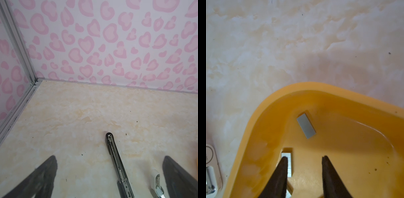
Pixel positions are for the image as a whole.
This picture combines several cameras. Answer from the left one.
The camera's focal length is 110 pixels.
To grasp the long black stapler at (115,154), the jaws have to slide right.
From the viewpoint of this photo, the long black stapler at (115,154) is 35.7 centimeters away.
